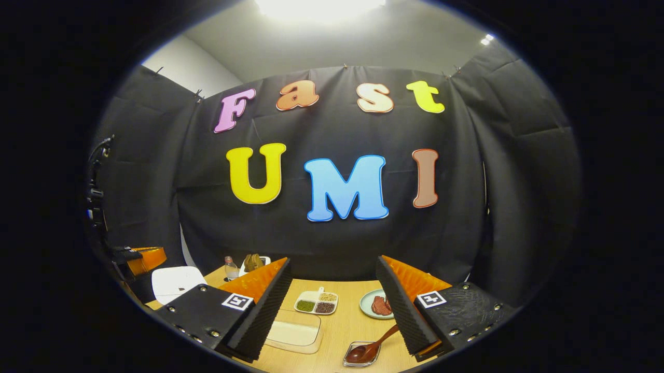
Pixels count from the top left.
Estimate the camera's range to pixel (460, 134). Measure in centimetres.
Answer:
68.4 centimetres.
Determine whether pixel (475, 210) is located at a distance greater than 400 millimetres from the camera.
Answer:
Yes.
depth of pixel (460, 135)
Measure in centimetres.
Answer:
68.2 centimetres.
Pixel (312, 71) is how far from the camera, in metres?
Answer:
0.822 metres.
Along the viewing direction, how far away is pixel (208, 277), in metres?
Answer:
0.573 metres.
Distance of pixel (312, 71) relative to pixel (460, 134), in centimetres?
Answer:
99.4 centimetres.
